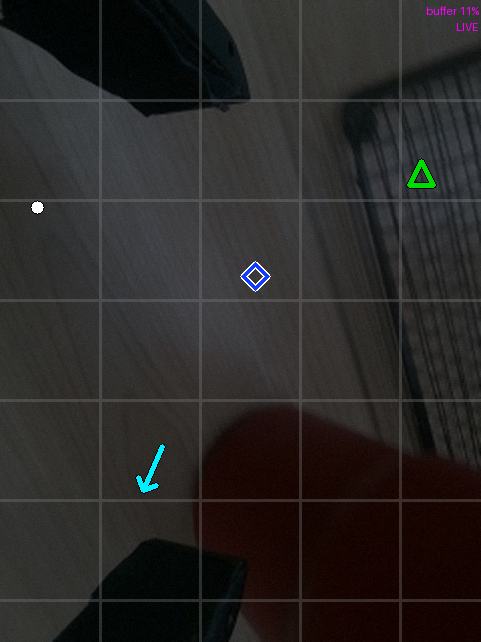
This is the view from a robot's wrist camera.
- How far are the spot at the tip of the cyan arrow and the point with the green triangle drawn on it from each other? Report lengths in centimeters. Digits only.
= 20.9
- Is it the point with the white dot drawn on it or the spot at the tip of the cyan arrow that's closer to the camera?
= point with the white dot drawn on it
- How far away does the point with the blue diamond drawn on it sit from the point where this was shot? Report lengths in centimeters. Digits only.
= 18.4
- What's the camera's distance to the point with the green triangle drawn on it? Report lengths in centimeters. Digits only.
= 23.2
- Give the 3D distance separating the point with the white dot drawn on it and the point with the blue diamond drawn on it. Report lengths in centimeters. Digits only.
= 8.8
